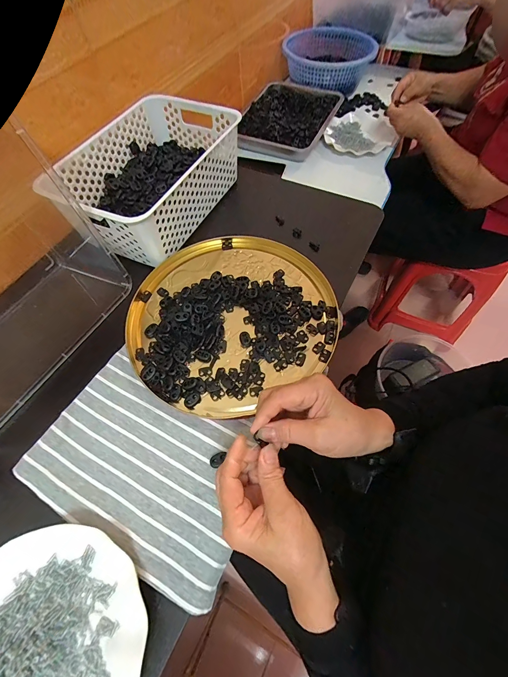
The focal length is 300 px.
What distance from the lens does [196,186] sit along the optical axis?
1.581 ft

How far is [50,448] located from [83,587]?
0.152 meters

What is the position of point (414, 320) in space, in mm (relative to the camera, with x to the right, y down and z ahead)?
(624, -71, 1175)

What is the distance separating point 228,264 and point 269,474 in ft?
1.095

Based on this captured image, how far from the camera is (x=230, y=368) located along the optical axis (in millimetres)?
401

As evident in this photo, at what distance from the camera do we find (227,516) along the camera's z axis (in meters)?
0.253

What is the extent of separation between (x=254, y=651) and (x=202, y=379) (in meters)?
0.925

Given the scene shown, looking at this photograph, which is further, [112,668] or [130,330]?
[130,330]

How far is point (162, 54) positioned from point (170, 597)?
0.890 meters

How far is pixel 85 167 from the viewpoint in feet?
1.661

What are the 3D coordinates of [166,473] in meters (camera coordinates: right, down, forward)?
(-0.100, 0.155, 0.346)

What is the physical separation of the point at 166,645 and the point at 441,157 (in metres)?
0.973

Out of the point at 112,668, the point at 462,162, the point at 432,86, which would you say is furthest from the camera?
the point at 432,86

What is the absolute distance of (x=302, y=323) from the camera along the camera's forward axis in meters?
0.431

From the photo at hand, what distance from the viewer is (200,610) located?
0.948 feet

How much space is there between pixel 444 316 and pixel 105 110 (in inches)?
56.30

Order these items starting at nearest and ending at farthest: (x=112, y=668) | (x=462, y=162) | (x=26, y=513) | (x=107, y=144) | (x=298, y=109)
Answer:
(x=112, y=668), (x=26, y=513), (x=107, y=144), (x=462, y=162), (x=298, y=109)

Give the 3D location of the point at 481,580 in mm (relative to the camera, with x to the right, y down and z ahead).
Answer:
(209, 223, 278)

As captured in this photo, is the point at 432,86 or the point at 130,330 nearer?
the point at 130,330

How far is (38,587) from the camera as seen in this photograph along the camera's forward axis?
0.295 m

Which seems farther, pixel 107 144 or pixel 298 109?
pixel 298 109

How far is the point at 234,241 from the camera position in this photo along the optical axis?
0.513 meters

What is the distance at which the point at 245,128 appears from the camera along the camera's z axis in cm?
84.0
